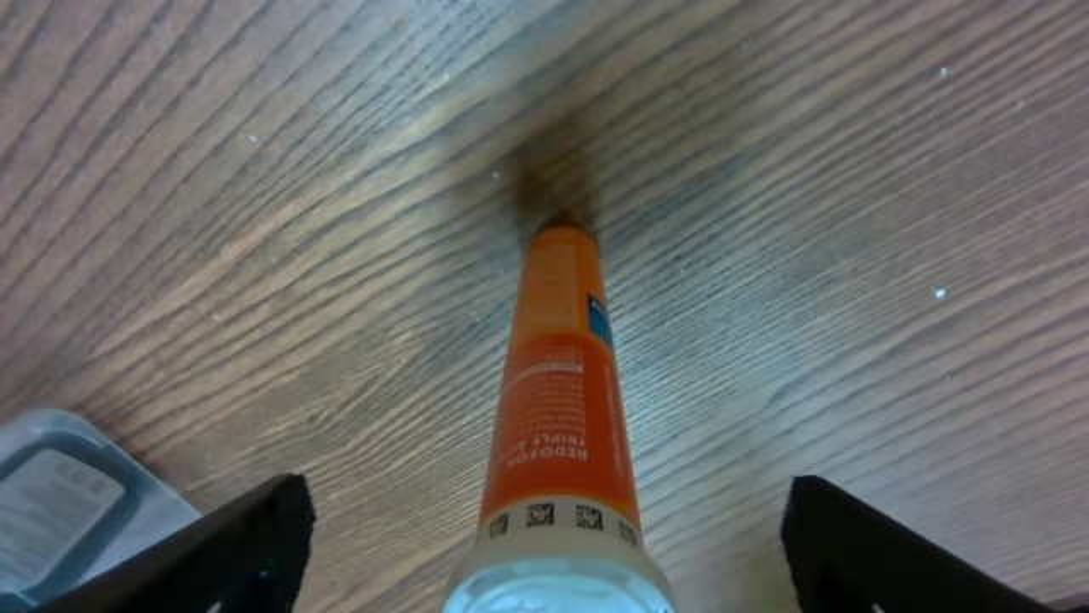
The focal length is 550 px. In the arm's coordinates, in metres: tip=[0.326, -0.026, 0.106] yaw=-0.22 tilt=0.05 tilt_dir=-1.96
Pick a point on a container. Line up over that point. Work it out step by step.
Container: pixel (557, 561)
Going straight down, the gripper lands at: (544, 253)
Error right in the image ≈ 0.003 m
Error up in the image ≈ 0.013 m, after correcting for the viewing angle (in raw pixels, the point is below the landing spot)
Image right, in the arm's axes = (cos(yaw), sin(yaw)) = (cos(-0.22), sin(-0.22)) = (0.976, -0.218)
Image up, in the arm's axes = (-sin(yaw), cos(yaw)) = (0.218, 0.976)
Move = error right × image right + error up × image up = 0.003 × (0.976, -0.218) + 0.013 × (0.218, 0.976) = (0.006, 0.012) m
New position = tip + move = (0.326, -0.026) + (0.006, 0.012) = (0.332, -0.014) m
Distance to move = √(0.006² + 0.012²) = 0.013 m
Lined up before moving (within 0.02 m)? 0.013 < 0.02, so yes
